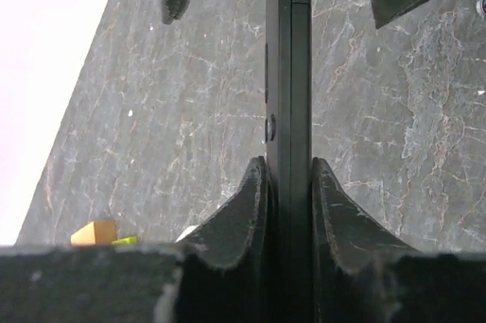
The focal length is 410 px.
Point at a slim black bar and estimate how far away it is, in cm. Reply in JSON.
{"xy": [288, 139], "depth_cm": 11.0}
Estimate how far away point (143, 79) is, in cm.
45.2
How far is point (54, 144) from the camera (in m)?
0.562
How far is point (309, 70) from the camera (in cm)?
11.5
